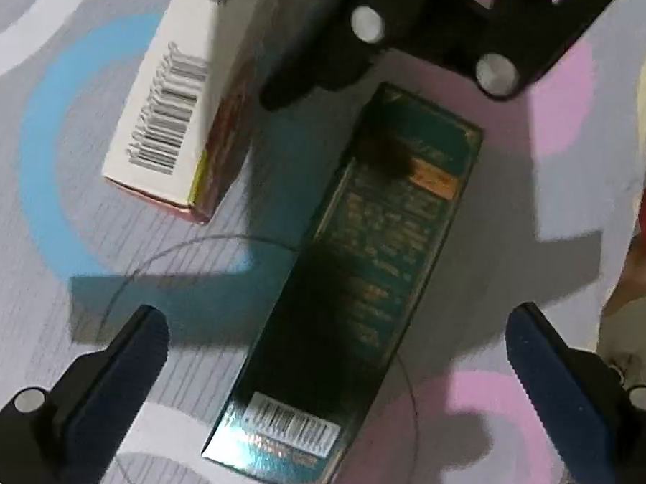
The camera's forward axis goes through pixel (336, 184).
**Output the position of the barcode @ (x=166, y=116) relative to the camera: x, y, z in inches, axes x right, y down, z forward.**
[-1.7, -0.7, 4.1]

